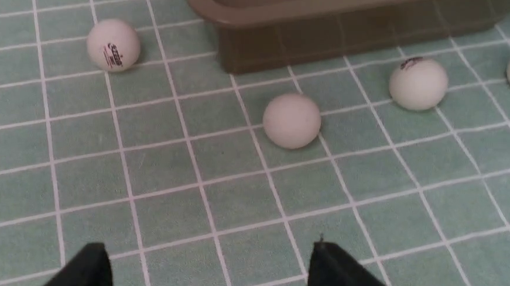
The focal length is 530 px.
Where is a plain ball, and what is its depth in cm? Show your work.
Location: (293, 120)
Opposite edges: (263, 121), (321, 121)
Apparent size = 321 - 263 = 58 px
True size ≈ 3.9 cm
Depth = focal length × true size / apparent size = 530 × 3.9 / 58 = 35.6 cm
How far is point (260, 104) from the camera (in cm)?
40.1
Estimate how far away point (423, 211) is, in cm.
35.4
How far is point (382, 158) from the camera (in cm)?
37.7
